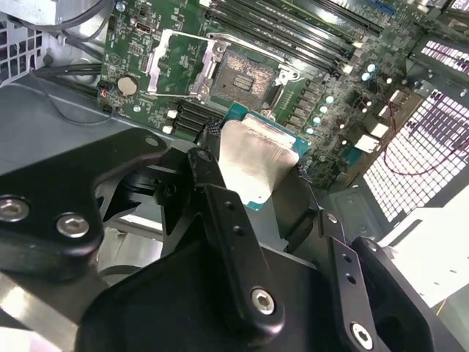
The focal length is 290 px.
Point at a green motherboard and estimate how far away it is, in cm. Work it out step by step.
Pixel: (316, 65)
Edge pixels: (100, 93), (404, 93)
Apparent size = 404 - 100 = 304 px
Physical size ≈ 31.3 cm
Depth = focal length * physical size / apparent size = 290 * 31.3 / 304 = 29.9 cm
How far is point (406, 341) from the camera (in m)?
0.082
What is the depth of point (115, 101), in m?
0.324
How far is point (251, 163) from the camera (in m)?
0.149
